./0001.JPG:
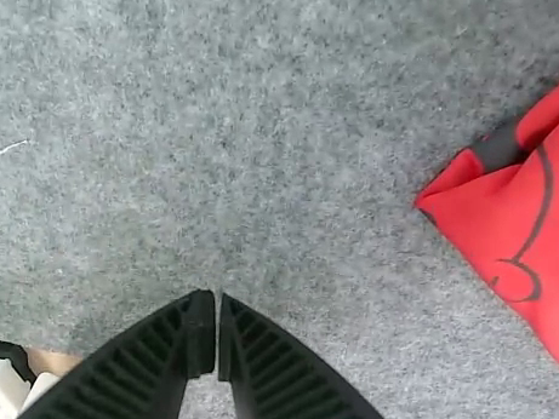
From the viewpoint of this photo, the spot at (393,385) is 25 centimetres away.
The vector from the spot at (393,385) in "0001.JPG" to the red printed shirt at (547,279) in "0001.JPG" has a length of 9 centimetres.
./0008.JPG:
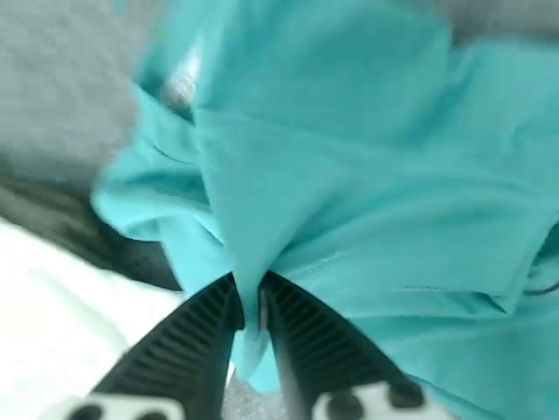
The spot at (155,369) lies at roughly 9 centimetres from the camera.
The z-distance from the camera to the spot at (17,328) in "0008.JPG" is 18 centimetres.
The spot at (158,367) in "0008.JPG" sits 9 centimetres from the camera.
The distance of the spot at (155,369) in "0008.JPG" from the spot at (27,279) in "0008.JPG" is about 13 centimetres.
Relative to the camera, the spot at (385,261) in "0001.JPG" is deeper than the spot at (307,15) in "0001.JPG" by 4 centimetres.
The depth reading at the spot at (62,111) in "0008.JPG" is 20 centimetres.
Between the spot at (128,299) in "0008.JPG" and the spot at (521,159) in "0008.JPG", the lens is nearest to the spot at (521,159) in "0008.JPG".
